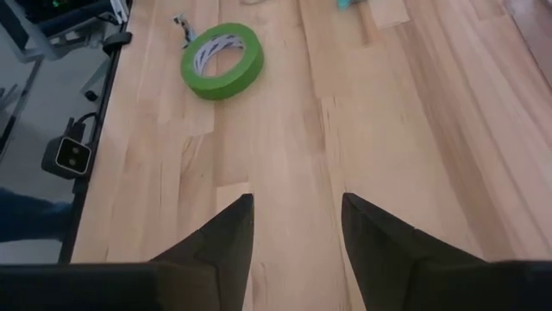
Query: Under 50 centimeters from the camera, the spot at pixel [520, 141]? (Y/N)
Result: Y
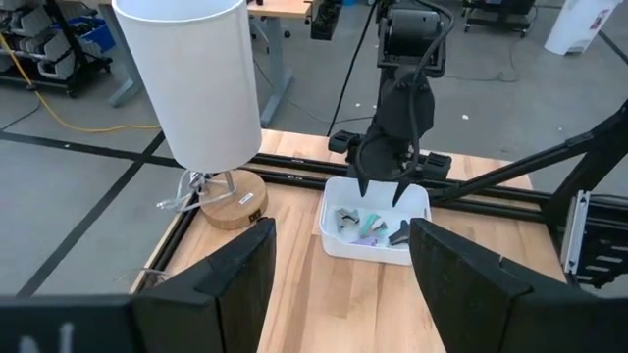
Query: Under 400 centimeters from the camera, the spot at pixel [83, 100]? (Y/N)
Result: Y
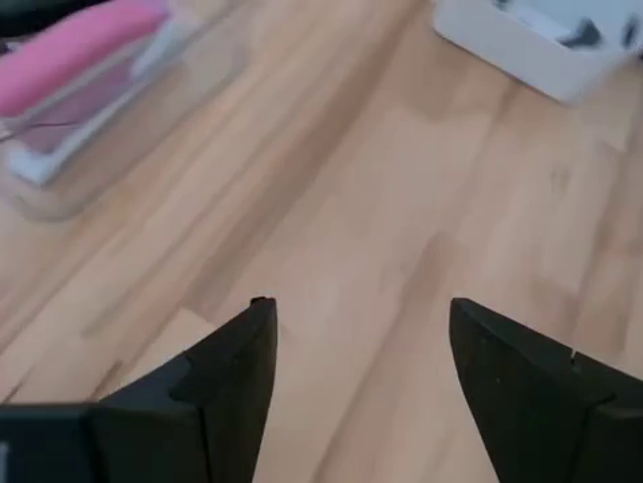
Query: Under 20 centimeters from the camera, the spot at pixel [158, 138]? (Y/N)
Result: N
